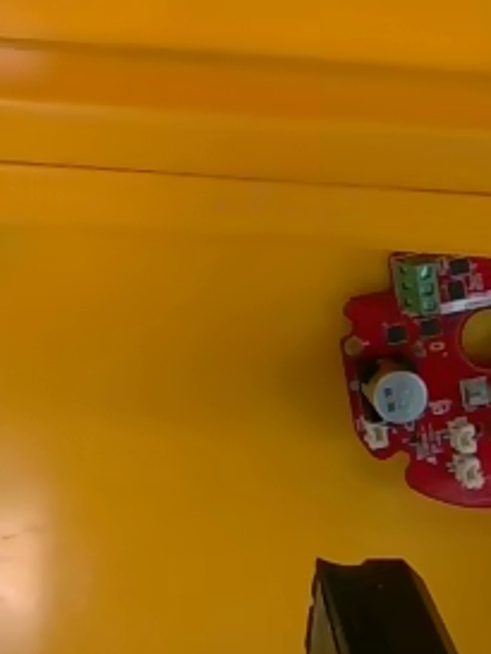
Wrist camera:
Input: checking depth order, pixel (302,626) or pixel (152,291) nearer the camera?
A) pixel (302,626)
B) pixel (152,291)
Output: B) pixel (152,291)
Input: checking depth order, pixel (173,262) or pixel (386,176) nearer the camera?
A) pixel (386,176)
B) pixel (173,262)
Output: A) pixel (386,176)
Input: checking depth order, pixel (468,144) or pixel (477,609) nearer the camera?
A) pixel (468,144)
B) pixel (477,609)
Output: A) pixel (468,144)
